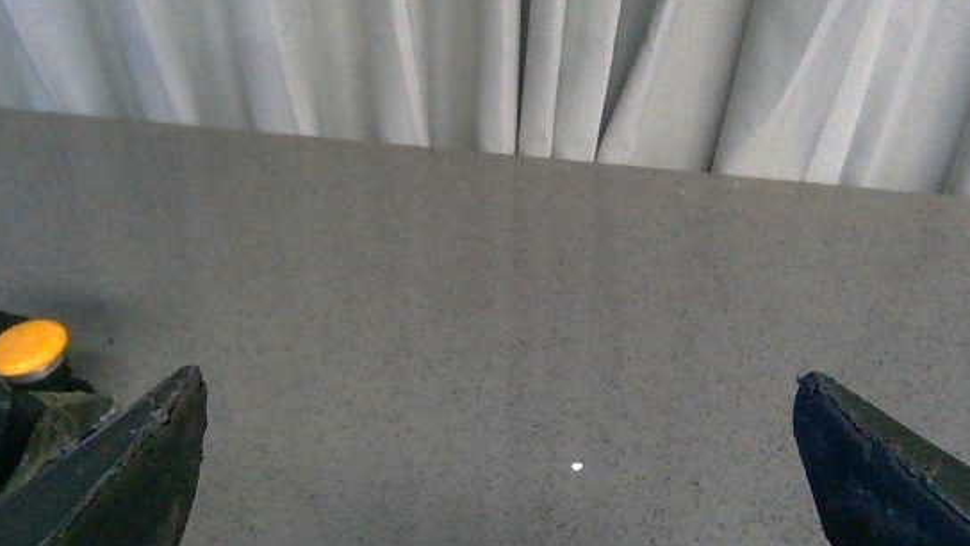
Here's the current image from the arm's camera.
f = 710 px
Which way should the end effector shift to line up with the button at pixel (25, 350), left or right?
Left

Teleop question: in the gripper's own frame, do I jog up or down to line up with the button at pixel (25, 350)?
Down

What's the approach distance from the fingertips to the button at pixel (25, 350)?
19.8 cm

